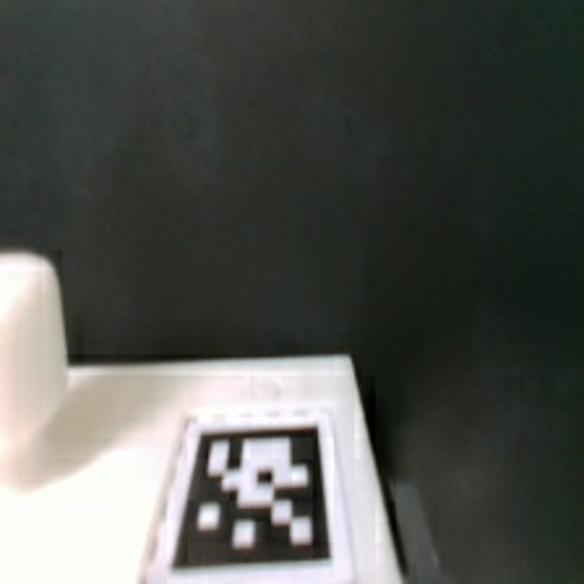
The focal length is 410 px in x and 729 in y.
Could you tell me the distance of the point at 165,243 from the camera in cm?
11.9

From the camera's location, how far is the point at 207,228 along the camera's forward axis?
11.7cm

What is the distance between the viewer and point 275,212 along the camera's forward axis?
0.379ft

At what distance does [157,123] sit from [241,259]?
0.101ft

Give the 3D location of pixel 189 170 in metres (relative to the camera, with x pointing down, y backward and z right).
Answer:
(-0.018, -0.115, -0.030)

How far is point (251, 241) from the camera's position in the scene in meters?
0.117

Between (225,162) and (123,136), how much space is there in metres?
0.029

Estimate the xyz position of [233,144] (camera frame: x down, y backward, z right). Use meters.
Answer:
(-0.022, -0.113, -0.017)

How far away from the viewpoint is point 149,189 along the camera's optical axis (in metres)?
0.117

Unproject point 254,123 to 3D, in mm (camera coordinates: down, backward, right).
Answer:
(-25, -112, -11)

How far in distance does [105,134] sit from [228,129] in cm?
3.4

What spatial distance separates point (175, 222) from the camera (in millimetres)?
118

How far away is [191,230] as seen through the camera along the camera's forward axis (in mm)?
118

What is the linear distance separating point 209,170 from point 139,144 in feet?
0.065

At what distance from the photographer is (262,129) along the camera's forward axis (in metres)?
0.112

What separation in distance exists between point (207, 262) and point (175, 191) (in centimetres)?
1.4

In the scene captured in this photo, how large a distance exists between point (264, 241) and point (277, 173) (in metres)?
0.012

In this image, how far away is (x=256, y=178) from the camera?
11.4 centimetres
